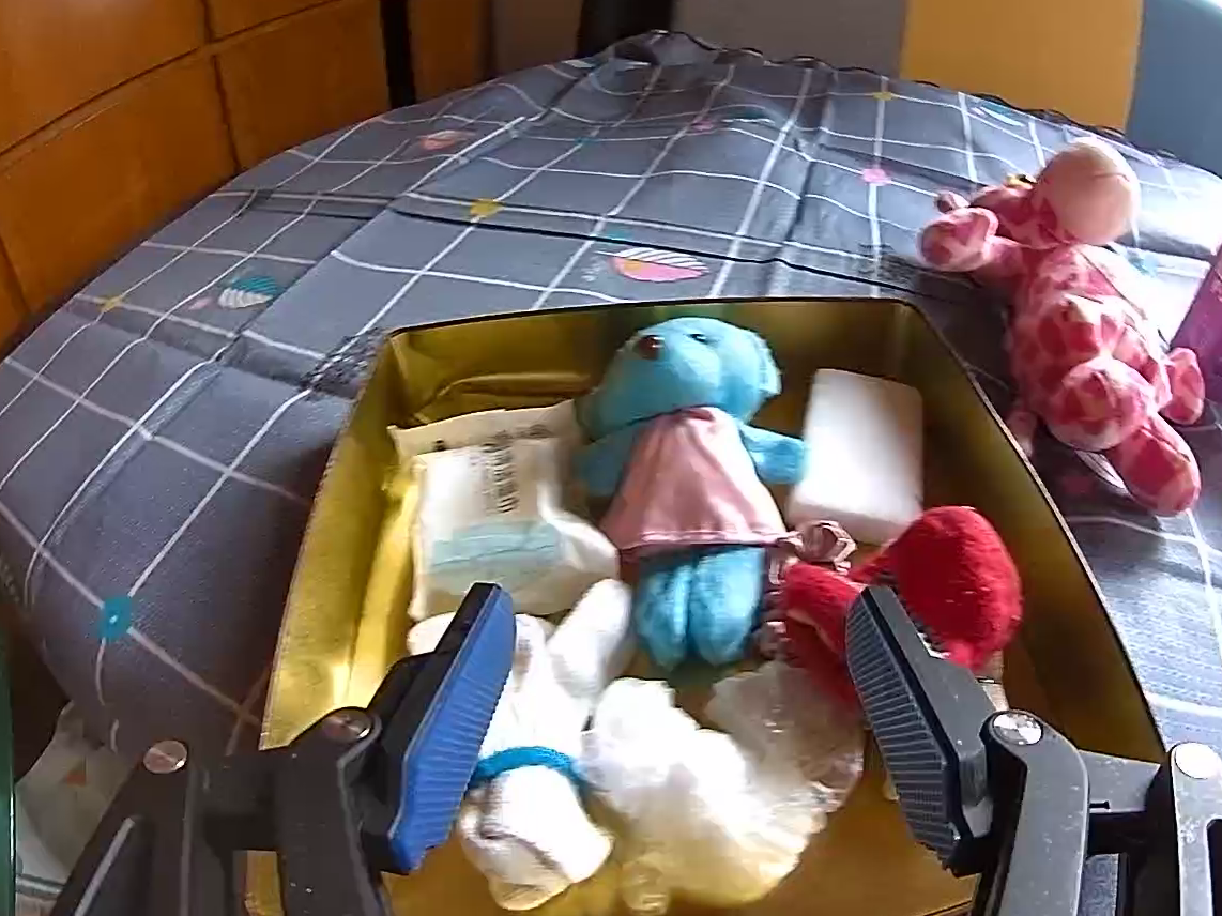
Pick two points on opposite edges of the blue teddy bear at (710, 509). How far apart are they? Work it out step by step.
Real size ≈ 11.8 cm
Opposite edges: (643, 332), (754, 624)
Apparent size = √((754 − 643)² + (624 − 332)²) = 312 px
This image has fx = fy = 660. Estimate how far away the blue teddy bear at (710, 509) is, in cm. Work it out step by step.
Distance from the camera = focal length × real size ÷ apparent size = 660 × 11.8 ÷ 312 = 25.0 cm
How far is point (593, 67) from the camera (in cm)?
84.1
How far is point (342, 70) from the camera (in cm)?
87.2
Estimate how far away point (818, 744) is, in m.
0.178
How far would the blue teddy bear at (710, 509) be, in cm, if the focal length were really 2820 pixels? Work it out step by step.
Distance from the camera = focal length × real size ÷ apparent size = 2820 × 11.8 ÷ 312 = 106.7 cm
